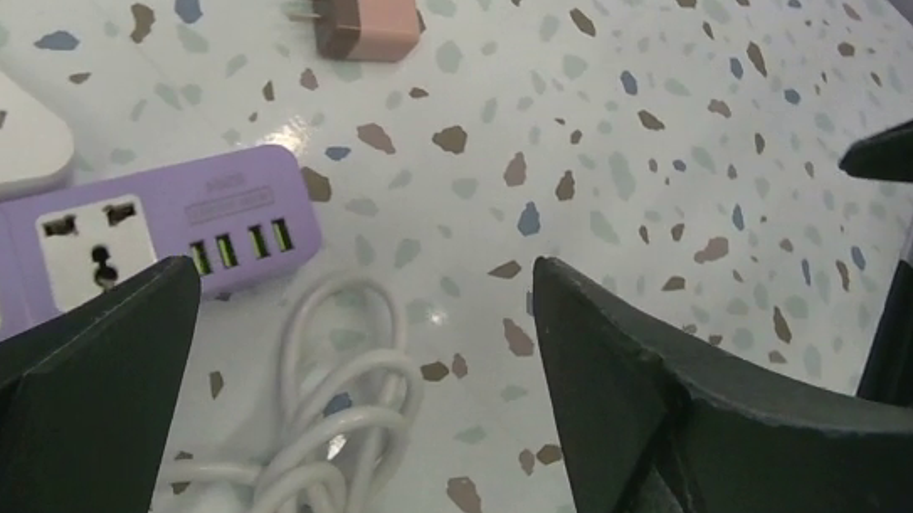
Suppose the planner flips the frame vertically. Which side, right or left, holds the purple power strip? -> left
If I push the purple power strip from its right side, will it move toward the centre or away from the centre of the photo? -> away from the centre
